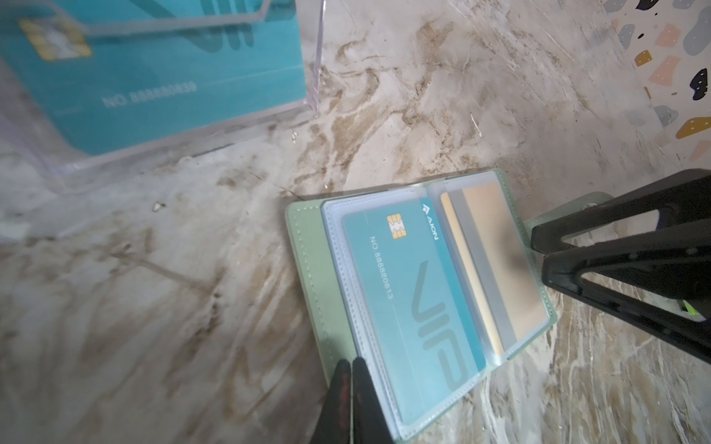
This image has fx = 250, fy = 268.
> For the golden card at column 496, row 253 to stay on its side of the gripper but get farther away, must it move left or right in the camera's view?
right
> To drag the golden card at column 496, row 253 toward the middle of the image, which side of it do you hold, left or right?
left
